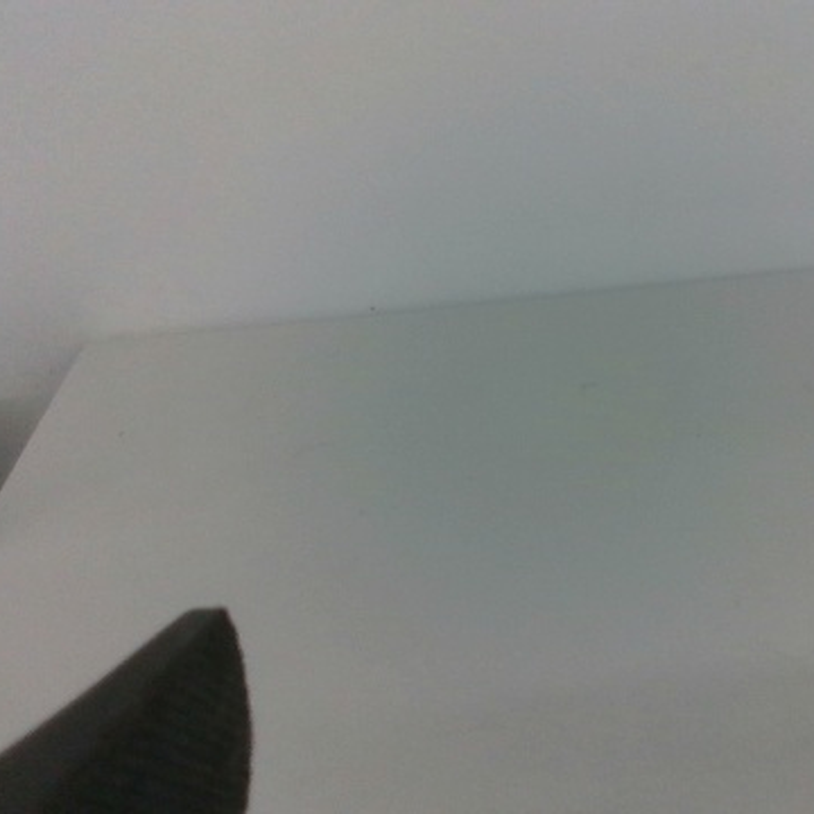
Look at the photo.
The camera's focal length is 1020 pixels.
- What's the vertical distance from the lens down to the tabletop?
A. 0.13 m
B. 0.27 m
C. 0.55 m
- B.
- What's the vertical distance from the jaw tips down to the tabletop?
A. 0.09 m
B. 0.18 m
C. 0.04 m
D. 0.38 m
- B.
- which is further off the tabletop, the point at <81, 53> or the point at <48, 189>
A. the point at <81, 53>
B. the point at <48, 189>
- A.
